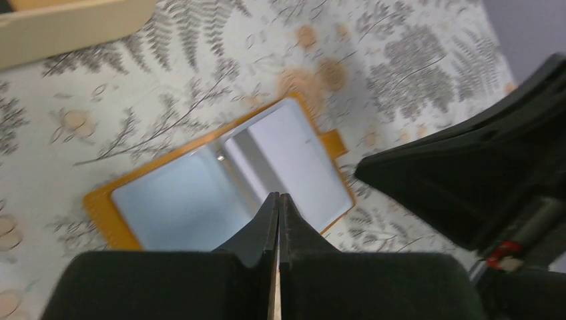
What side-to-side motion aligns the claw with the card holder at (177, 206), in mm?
Roughly 59mm to the left.
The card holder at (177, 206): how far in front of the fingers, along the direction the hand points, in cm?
The card holder at (177, 206): 0.5cm.
